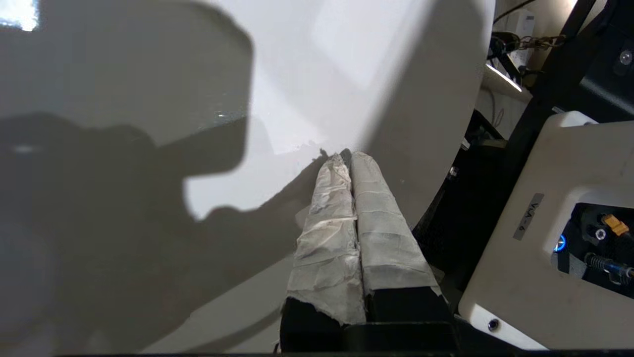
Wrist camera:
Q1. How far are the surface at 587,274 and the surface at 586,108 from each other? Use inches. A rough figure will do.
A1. 5 inches.

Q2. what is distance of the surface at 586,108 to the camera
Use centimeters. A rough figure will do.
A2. 26 centimeters.

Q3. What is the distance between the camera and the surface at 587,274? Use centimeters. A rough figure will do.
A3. 26 centimeters.

